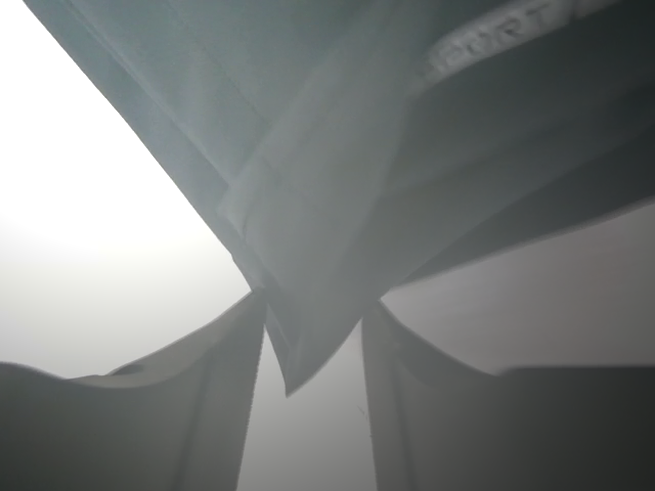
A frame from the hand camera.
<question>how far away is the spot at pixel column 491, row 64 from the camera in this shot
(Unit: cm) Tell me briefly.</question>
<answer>About 10.0cm.</answer>
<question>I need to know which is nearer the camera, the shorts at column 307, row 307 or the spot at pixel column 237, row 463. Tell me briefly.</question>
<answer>Looks like the spot at pixel column 237, row 463.</answer>
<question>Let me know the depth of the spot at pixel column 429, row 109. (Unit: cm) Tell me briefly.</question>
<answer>About 10.8cm.</answer>
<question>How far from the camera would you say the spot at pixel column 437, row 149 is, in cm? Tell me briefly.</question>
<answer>11.2cm.</answer>
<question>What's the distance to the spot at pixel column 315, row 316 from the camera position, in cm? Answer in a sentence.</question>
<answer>It's about 13.2cm away.</answer>
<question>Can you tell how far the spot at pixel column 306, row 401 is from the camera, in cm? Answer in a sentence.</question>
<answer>It's about 19.4cm away.</answer>
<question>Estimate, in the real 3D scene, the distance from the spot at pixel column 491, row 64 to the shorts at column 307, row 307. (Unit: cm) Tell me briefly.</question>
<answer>Close to 8.7cm.</answer>
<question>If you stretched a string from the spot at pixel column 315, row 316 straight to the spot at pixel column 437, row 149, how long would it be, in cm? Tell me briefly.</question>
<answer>Approximately 6.4cm.</answer>
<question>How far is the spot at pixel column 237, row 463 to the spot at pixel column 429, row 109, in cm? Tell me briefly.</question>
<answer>Just about 10.9cm.</answer>
